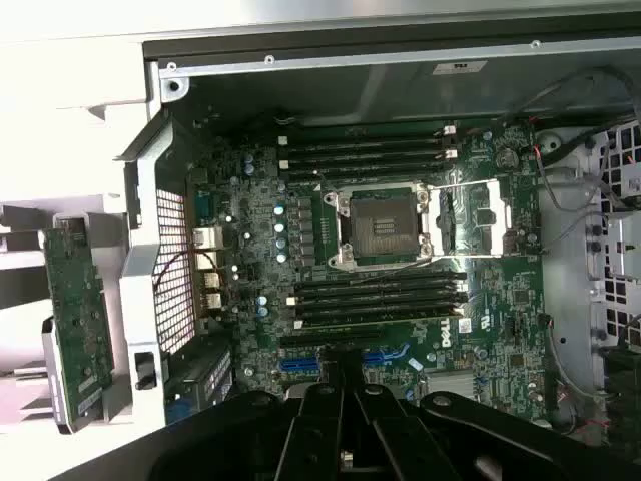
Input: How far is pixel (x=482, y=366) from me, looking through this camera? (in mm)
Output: About 358 mm.
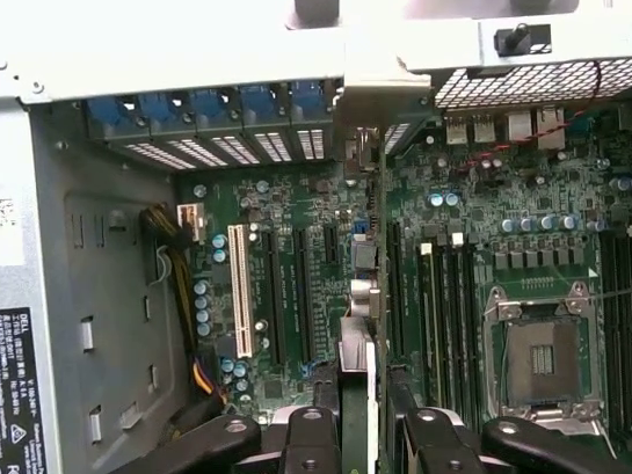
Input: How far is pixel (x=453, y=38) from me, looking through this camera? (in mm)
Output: About 154 mm.
